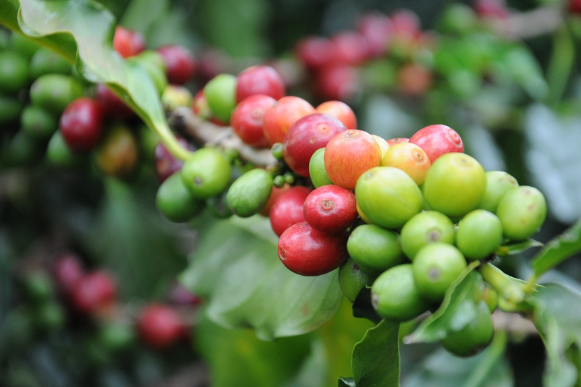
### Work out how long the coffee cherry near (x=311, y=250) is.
1.4 centimeters.

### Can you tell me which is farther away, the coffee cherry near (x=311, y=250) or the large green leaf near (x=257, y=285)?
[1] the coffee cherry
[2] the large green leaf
2

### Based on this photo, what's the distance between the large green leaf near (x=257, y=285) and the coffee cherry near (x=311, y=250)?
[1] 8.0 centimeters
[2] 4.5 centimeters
2

